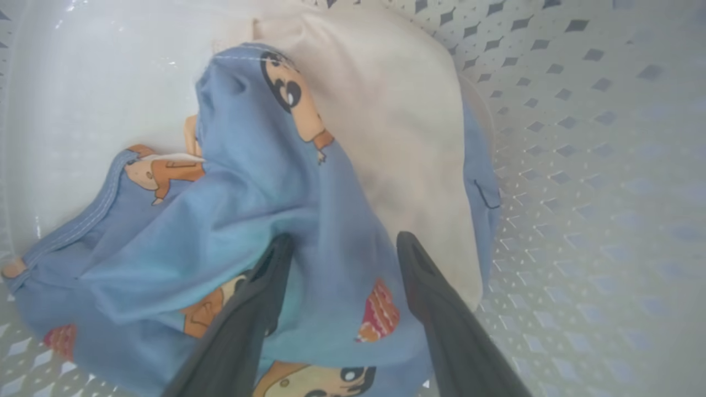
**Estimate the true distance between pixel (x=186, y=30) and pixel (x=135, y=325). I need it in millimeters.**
Approx. 142 mm

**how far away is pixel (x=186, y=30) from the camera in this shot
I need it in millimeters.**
Approx. 124 mm

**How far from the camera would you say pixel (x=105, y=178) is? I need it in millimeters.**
Approx. 135 mm

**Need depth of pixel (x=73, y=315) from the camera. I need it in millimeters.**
Approx. 129 mm

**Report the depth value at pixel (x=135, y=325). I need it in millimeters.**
Approx. 125 mm

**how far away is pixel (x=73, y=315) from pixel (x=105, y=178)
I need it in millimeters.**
Approx. 70 mm

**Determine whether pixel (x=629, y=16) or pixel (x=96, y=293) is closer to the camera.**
Pixel (x=629, y=16)

